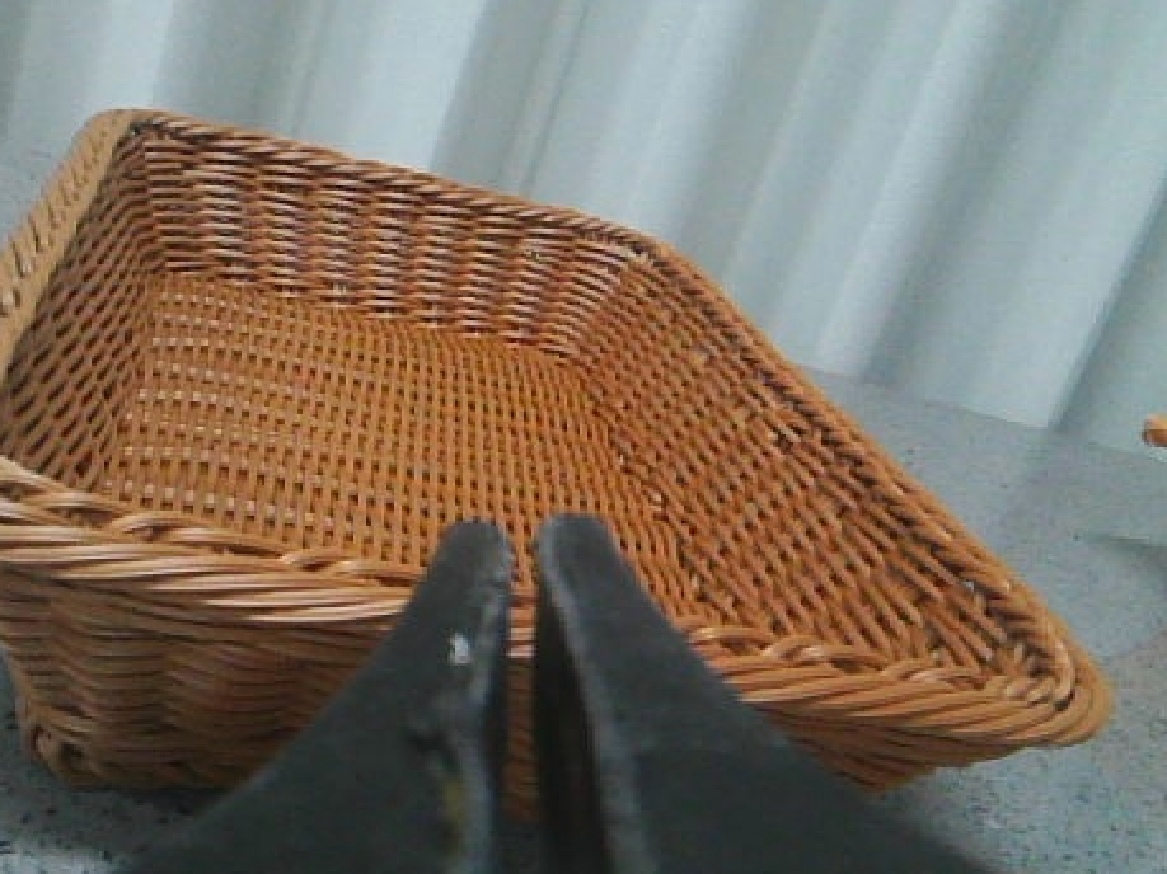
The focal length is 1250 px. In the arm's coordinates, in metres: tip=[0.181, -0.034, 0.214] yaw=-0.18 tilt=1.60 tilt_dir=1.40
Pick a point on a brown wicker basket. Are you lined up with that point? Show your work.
Brown wicker basket: pixel (341, 417)
Going straight down, the gripper lands: below the picture
Gap right in the picture ≈ -0.019 m
Gap up in the picture ≈ 0.267 m
Picture right, in the arm's axes = (cos(yaw), sin(yaw)) = (cos(-0.18), sin(-0.18)) = (0.984, -0.179)
Picture up, in the arm's axes = (-sin(yaw), cos(yaw)) = (0.179, 0.984)
Move = gap right · picture right + gap up · picture up = -0.019 · (0.984, -0.179) + 0.267 · (0.179, 0.984) = (0.029, 0.266) m
Goal = tip + move = (0.181, -0.034) + (0.029, 0.266) = (0.210, 0.232) m
Distance to move = √(0.029² + 0.266²) = 0.268 m
Lined up (within 0.02 m)? 0.268 ≥ 0.02, so no
